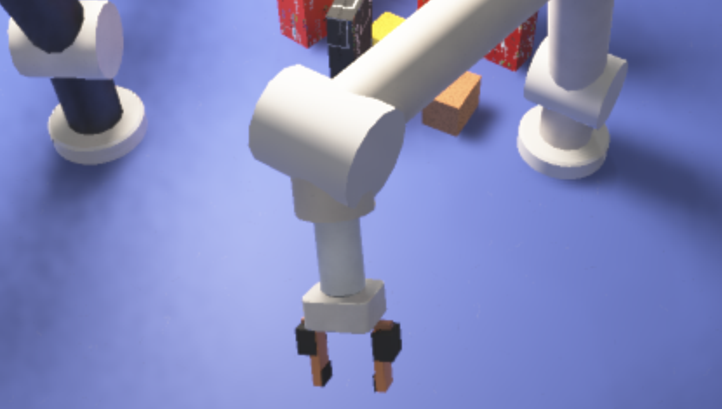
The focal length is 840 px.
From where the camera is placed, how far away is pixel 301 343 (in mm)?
823

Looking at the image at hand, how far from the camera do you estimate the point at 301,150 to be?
721 millimetres

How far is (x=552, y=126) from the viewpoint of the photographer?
1147 mm

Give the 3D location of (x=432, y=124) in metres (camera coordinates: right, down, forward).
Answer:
(0.106, -0.119, 1.243)

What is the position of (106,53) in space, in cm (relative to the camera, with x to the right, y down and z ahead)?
(-33.6, -20.0, 111.2)

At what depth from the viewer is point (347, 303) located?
77.4 cm

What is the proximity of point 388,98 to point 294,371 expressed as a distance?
0.41m

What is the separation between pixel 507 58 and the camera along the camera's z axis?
4.302ft

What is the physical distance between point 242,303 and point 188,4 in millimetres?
627

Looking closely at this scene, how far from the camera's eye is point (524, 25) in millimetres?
1255

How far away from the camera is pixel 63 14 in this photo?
3.357 feet

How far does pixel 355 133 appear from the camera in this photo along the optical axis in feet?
2.31
